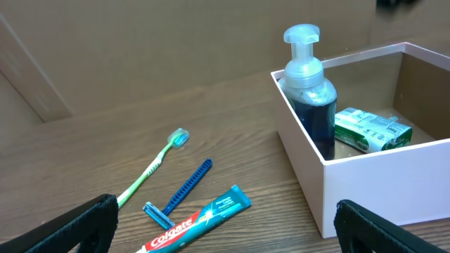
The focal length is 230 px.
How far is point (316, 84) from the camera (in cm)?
24.5
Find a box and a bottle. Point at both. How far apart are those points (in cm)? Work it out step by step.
Box: at (389, 79), depth: about 32.8 cm
Bottle: at (308, 88), depth: about 24.6 cm
Difference in the image plane: about 15.2 cm
Depth difference = 32.8 - 24.6 = 8.2 cm
Straight-line distance = sqrt(difference in the image plane^2 + depth difference^2) = sqrt(15.2^2 + 8.2^2) = 17.3 cm
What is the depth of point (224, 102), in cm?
49.5
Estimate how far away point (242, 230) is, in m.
0.25
